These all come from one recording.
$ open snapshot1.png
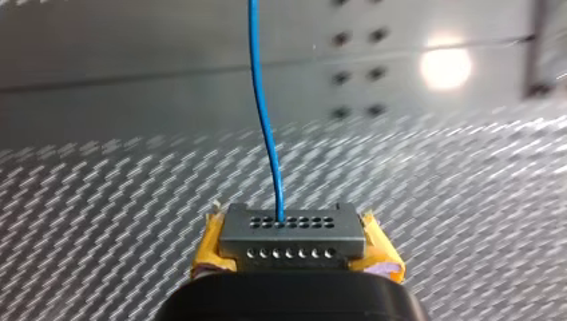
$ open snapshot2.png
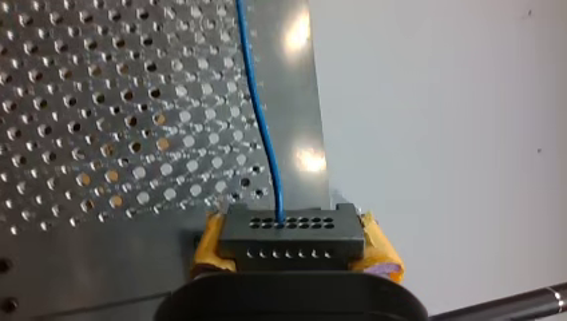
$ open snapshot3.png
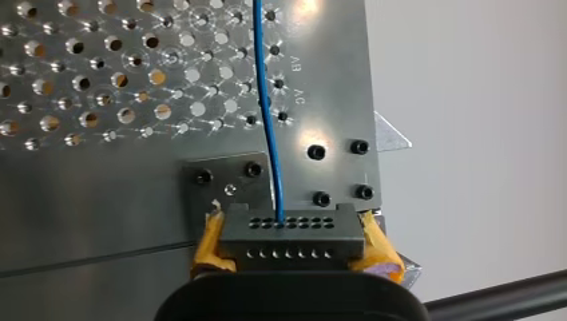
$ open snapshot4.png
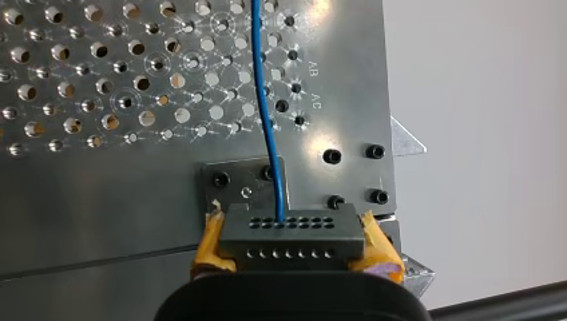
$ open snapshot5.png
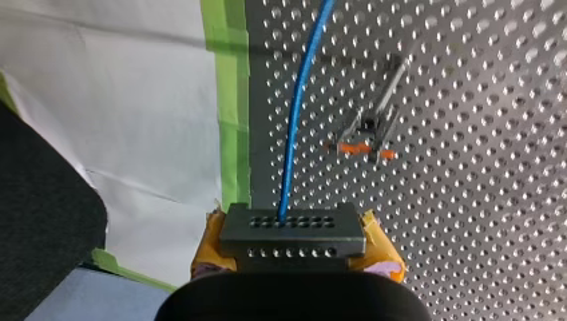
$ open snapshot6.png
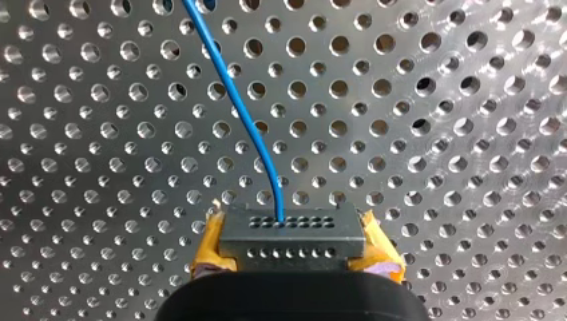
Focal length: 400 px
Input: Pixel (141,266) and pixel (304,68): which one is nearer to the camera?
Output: Pixel (304,68) is closest.
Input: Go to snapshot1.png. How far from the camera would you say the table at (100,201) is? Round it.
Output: About 0.38 m.
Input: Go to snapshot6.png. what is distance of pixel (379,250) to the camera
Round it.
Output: 0.12 m from the camera.
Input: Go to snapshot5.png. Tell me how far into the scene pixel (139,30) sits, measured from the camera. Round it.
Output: It's about 0.46 m away.
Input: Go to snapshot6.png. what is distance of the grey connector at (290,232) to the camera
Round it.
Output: It's 0.12 m away.
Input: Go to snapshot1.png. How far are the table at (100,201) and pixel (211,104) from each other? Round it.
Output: Just about 0.14 m.
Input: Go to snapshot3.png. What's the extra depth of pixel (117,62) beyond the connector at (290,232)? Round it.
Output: Around 0.11 m, I think.
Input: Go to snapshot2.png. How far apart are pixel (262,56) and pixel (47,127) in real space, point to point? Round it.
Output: roughly 0.17 m
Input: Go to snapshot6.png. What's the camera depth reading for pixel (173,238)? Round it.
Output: The camera is 0.24 m from pixel (173,238).
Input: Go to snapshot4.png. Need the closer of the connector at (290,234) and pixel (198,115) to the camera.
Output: The connector at (290,234).
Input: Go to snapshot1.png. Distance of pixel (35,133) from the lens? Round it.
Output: I'd estimate 0.36 m.
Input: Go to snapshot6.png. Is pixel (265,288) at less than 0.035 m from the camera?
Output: No
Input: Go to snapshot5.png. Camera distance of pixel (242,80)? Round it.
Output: 0.43 m.
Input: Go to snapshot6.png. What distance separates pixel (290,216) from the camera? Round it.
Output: Roughly 0.13 m.
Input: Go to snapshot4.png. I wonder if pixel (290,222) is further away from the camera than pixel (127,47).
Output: No
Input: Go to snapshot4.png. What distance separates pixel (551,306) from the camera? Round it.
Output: Depth: 0.34 m.
